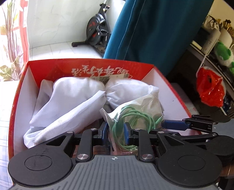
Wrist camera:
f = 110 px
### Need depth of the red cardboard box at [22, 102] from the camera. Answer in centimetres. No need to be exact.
Approx. 12cm.

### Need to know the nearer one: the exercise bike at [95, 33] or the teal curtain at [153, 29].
The teal curtain.

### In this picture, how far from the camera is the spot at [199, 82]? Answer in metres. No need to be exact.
Approx. 0.32m.

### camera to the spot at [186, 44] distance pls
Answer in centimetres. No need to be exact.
Approx. 31cm.

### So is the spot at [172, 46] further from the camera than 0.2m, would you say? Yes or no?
Yes.

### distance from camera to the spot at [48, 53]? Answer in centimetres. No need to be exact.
Approx. 121cm.

